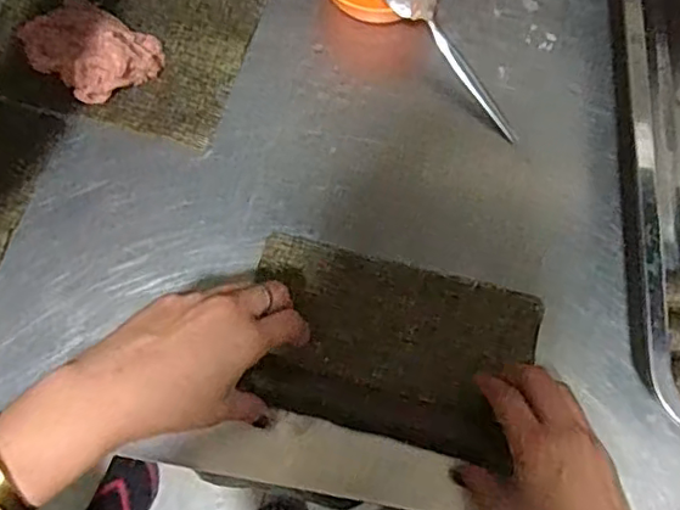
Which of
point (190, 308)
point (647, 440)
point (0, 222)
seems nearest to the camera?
point (190, 308)

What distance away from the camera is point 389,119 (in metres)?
0.527

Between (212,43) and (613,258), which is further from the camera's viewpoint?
(212,43)

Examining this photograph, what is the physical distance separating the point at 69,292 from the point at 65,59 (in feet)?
0.579

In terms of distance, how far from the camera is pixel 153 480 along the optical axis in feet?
3.930

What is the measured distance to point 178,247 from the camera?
498 millimetres

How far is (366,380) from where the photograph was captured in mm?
480

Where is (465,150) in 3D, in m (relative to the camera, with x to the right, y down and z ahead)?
(0.096, -0.080, 0.519)

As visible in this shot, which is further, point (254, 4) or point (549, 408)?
point (254, 4)

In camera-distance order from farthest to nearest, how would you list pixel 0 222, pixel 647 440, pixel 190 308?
pixel 0 222 > pixel 647 440 > pixel 190 308

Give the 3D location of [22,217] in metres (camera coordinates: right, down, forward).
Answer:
(-0.226, -0.028, 0.504)

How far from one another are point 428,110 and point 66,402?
0.328 m

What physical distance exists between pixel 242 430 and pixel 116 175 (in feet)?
0.677

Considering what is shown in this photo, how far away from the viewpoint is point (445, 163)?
0.518m

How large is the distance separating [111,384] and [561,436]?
238mm

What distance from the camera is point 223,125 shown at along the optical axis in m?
0.523

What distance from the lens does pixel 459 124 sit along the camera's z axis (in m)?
0.523

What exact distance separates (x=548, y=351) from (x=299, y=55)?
290 millimetres

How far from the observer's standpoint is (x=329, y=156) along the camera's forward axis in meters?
0.519

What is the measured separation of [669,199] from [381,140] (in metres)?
0.220

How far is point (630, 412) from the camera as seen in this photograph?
461 mm

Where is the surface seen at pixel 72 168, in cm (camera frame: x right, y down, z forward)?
(-19.5, -6.4, 51.3)
